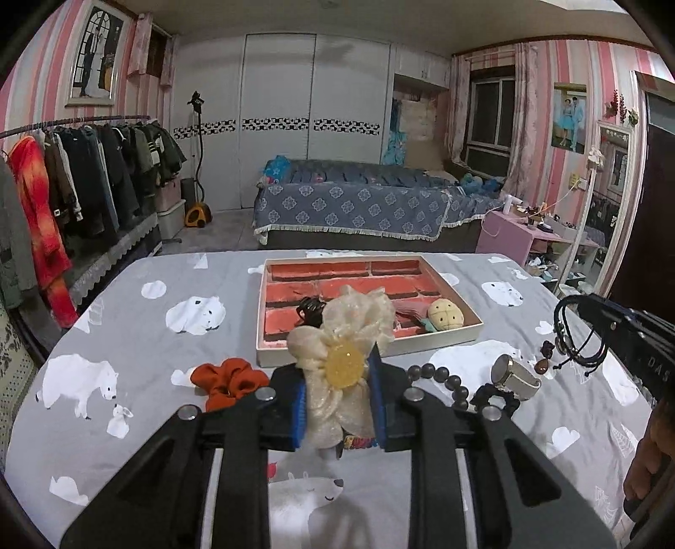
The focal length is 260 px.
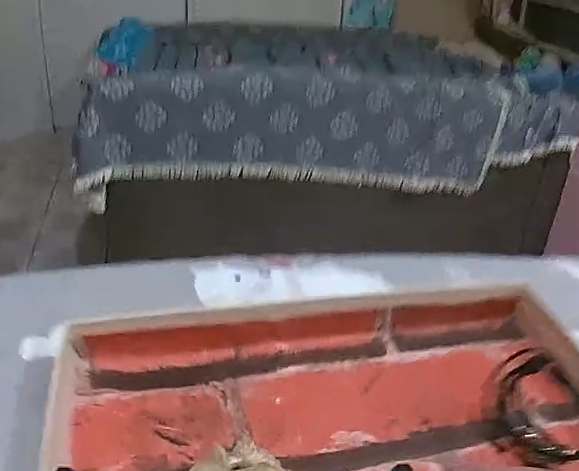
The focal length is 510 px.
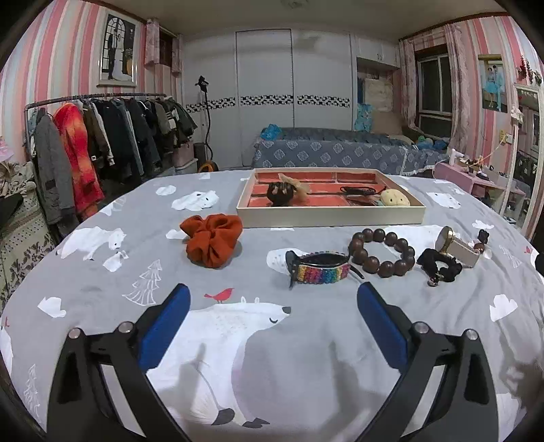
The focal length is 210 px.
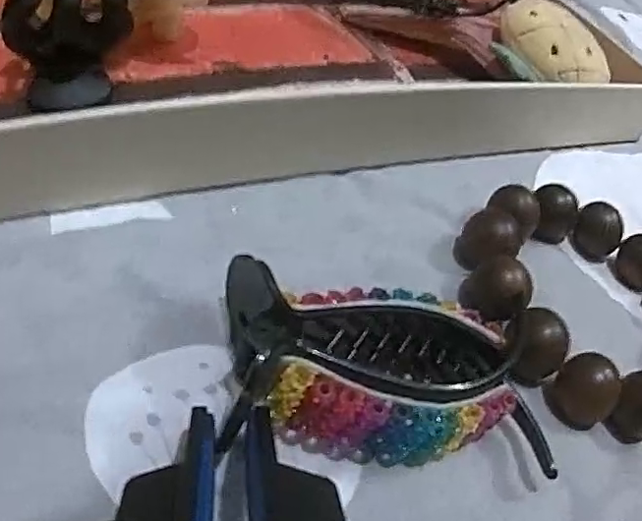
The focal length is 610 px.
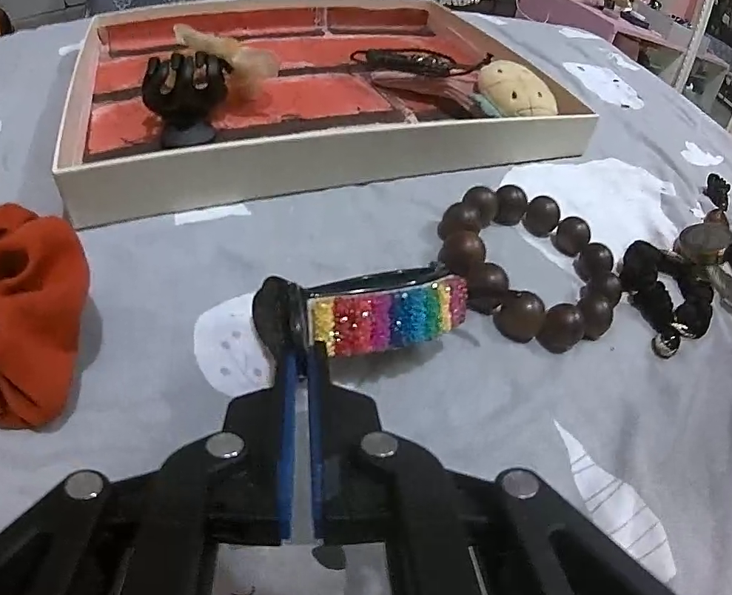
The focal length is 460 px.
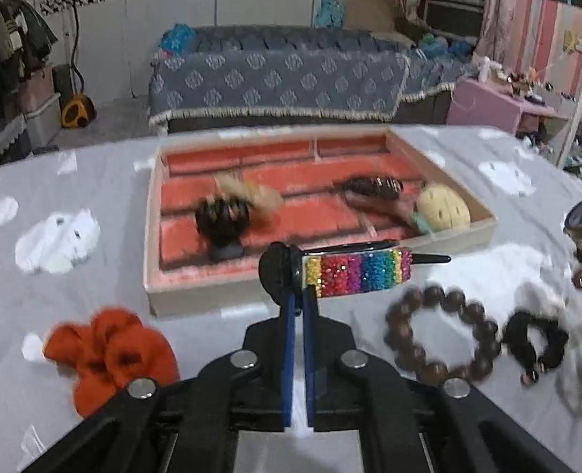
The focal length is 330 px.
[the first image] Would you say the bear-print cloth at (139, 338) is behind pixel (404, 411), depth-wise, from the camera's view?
yes
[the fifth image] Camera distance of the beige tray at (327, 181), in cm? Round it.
22 centimetres
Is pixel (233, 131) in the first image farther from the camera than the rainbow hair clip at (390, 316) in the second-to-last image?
yes
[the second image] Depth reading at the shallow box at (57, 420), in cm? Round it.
22 centimetres
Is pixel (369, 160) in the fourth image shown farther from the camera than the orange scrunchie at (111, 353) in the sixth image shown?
yes
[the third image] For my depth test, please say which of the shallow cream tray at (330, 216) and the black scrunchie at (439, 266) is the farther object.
the shallow cream tray
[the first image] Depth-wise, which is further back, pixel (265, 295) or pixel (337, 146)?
pixel (337, 146)
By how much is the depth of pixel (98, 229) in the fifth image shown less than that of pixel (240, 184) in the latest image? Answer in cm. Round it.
11 centimetres
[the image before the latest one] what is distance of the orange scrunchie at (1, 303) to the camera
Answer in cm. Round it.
10 centimetres
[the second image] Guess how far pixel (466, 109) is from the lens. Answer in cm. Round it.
151 centimetres
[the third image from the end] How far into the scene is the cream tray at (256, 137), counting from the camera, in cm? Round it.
18 centimetres
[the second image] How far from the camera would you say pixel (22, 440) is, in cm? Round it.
24 centimetres
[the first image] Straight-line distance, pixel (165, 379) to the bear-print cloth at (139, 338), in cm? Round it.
10 centimetres
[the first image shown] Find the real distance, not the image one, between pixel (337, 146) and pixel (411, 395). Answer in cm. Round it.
359 centimetres
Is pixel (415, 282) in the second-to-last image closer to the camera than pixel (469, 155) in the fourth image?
yes
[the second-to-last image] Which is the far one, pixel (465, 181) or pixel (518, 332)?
pixel (465, 181)
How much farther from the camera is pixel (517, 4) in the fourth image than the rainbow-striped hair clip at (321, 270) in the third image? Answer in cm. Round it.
5 centimetres
